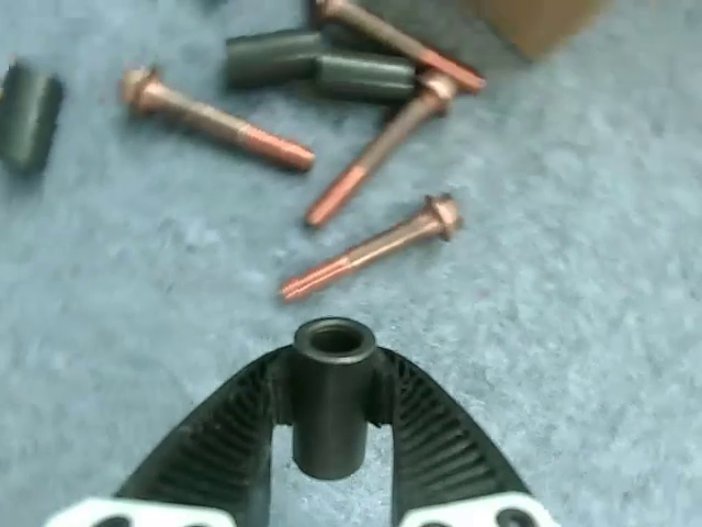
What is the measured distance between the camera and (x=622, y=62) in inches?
8.09

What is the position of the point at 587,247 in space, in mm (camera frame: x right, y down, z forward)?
(92, -7, 204)

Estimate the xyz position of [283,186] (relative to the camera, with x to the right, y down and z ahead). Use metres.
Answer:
(-0.031, -0.031, 0.195)

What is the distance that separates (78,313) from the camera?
18.9cm

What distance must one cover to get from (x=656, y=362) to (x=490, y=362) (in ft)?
0.232

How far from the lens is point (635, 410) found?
20.6cm

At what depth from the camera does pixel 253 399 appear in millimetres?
102

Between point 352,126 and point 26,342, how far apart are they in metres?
0.149

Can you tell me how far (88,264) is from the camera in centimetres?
18.9

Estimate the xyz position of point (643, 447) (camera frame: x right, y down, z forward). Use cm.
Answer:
(11.7, 7.6, 20.7)

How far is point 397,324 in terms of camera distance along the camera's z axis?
0.650ft

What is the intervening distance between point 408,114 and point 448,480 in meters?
0.140

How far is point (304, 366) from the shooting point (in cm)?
10.3

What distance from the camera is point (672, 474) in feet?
0.682

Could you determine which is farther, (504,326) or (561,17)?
(504,326)

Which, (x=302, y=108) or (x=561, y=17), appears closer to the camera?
(x=561, y=17)

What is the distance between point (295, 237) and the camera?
0.640ft

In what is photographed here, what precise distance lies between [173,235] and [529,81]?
15.5cm

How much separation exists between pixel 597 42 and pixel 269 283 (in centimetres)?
16.7

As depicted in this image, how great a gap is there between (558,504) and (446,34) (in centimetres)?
19.6
